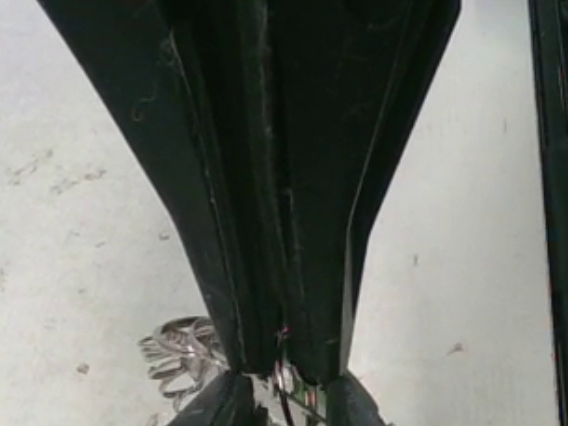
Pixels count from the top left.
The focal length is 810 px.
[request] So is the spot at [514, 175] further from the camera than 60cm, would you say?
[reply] no
